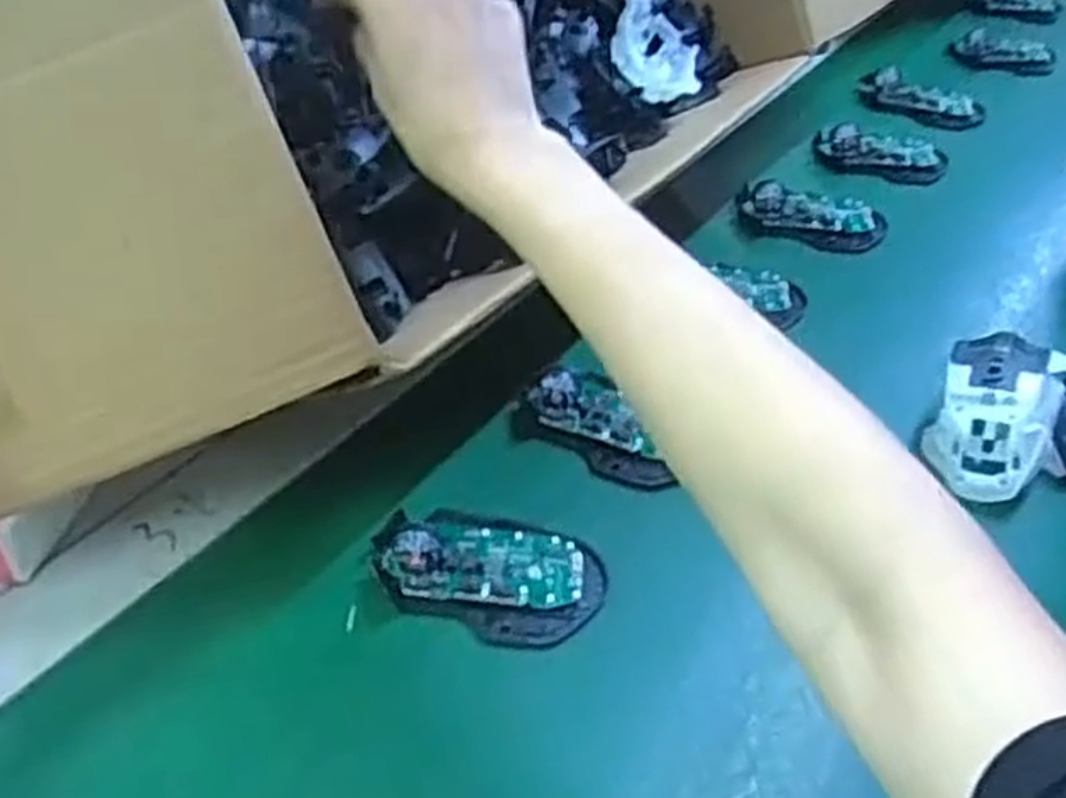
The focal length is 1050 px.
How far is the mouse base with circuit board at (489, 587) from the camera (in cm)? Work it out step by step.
Edge pixels: (371, 549), (603, 604)
Actual span ≈ 12.3 cm
Apparent span = √((603 − 371)² + (604 − 549)²) = 238 px
Distance = focal length × actual span ÷ apparent span = 1050 × 12.3 ÷ 238 = 54.3 cm
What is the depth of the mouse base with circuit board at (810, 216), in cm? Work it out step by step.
Edge pixels: (734, 201), (886, 233)
Actual span ≈ 12.1 cm
Apparent span = √((886 − 734)² + (233 − 201)²) = 155 px
Distance = focal length × actual span ÷ apparent span = 1050 × 12.1 ÷ 155 = 82.0 cm
